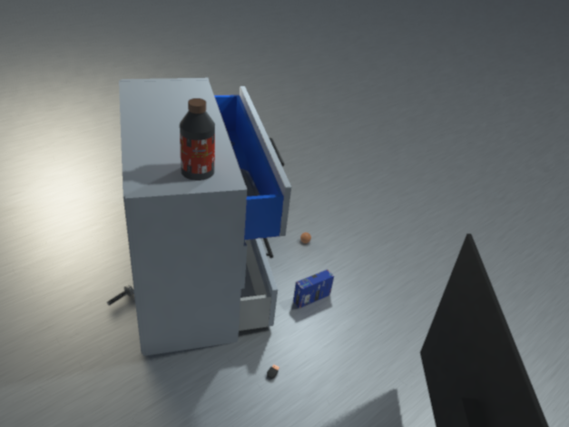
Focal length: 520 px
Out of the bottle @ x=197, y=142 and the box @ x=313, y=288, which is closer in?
The bottle

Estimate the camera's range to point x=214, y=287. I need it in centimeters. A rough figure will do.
103 cm

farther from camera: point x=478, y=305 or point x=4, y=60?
Point x=4, y=60

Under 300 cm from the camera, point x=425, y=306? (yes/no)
Yes

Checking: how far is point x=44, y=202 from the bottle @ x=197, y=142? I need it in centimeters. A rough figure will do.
82 cm

